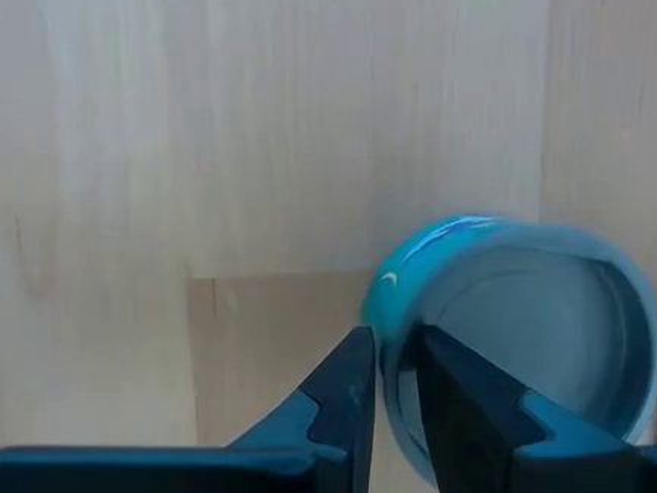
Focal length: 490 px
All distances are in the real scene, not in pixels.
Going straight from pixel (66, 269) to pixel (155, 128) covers 4.1 centimeters.
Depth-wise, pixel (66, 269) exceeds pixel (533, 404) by 5.5 centimeters.
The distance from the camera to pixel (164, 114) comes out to 12.0 centimeters.
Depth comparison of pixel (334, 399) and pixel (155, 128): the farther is pixel (155, 128).
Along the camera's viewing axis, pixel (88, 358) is 12.6 centimeters out.
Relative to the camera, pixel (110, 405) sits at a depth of 12.9 centimeters.
